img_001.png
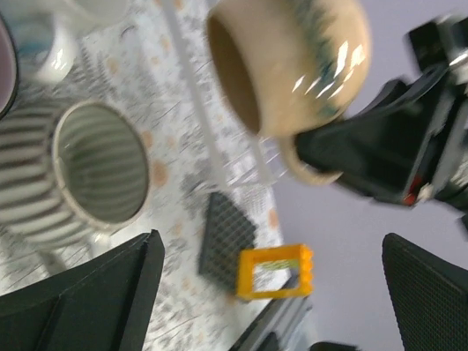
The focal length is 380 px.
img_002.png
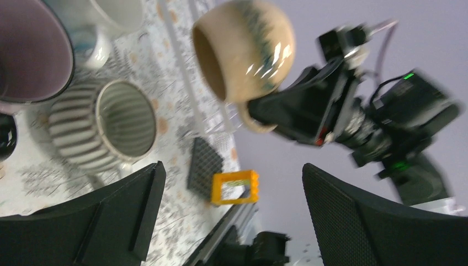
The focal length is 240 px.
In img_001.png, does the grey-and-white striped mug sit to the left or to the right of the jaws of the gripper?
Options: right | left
left
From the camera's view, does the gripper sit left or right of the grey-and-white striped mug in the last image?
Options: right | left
right
